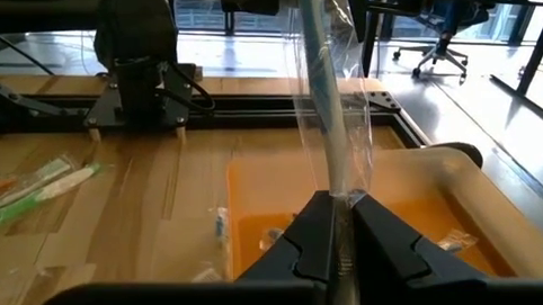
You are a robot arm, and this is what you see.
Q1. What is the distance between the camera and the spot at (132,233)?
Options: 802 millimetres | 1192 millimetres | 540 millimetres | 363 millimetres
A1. 363 millimetres

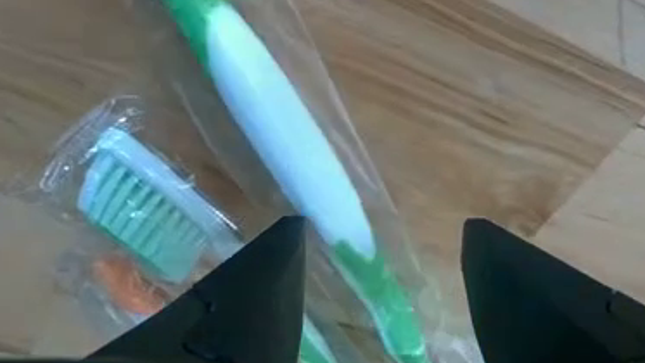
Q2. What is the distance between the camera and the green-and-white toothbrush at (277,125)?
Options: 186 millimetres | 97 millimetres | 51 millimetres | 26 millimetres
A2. 97 millimetres

